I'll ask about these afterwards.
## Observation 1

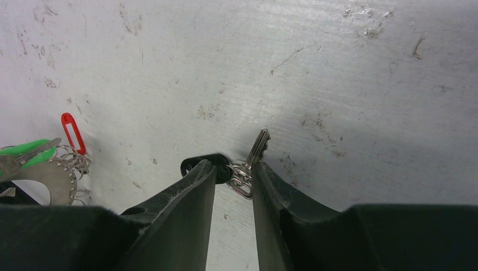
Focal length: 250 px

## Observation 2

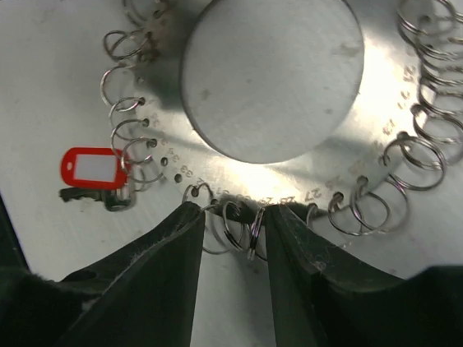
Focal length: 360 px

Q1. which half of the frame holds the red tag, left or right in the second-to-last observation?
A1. left

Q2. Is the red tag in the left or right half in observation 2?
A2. left

